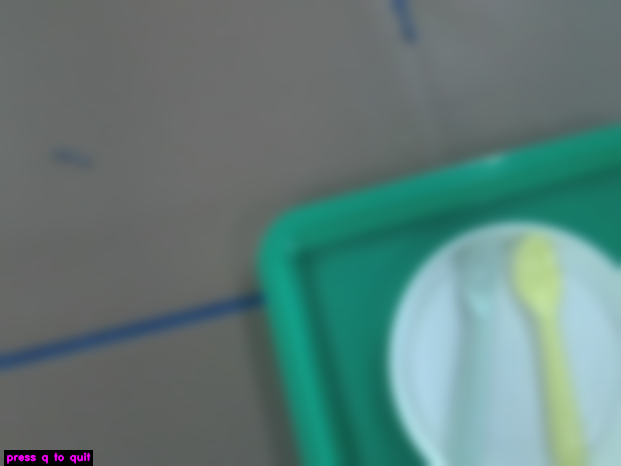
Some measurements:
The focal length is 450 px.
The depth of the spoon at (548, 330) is 324 mm.
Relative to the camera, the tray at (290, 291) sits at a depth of 303 mm.
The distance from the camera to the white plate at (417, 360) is 321 mm.
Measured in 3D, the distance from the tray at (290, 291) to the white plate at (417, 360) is 104 mm.
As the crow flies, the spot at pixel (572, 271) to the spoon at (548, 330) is 51 mm.
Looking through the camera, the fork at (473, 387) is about 317 mm away.
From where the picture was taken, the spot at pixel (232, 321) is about 321 mm away.
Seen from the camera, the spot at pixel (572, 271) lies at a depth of 338 mm.
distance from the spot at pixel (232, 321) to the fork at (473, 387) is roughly 177 mm
